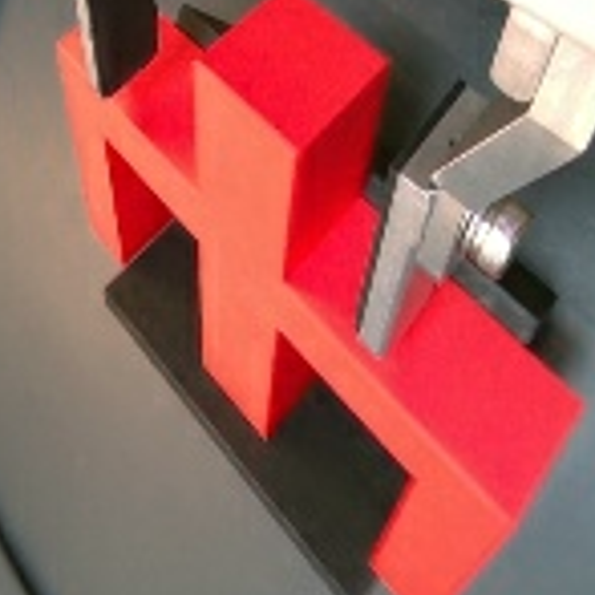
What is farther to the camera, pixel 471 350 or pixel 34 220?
pixel 34 220

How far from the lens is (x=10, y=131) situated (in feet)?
0.97

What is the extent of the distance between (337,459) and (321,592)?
2.01 inches

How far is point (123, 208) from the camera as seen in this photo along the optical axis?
21.4 cm

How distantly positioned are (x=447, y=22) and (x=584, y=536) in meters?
0.12

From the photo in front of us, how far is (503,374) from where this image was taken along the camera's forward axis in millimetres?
149

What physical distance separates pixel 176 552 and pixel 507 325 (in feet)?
0.55

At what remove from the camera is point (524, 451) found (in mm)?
141

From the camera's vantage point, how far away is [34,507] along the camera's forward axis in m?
0.30

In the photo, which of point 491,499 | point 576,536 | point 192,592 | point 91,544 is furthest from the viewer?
point 91,544

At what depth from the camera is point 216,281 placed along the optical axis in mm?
178

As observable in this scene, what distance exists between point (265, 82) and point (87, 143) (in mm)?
91

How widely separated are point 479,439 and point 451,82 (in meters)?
0.10

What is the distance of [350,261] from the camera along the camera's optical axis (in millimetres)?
157

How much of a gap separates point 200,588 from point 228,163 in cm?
16.5

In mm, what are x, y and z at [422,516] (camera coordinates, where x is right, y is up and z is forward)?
(30, -40, 157)

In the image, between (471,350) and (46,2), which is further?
(46,2)

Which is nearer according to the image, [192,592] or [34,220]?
[192,592]

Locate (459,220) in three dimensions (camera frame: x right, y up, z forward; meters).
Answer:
(0.026, 0.010, 0.110)

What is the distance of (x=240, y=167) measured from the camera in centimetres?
14.2

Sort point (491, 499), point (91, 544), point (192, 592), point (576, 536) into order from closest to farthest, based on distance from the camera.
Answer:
point (491, 499) < point (576, 536) < point (192, 592) < point (91, 544)

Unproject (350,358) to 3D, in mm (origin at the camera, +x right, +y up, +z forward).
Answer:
(12, -10, 147)

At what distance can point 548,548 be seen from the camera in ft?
0.66
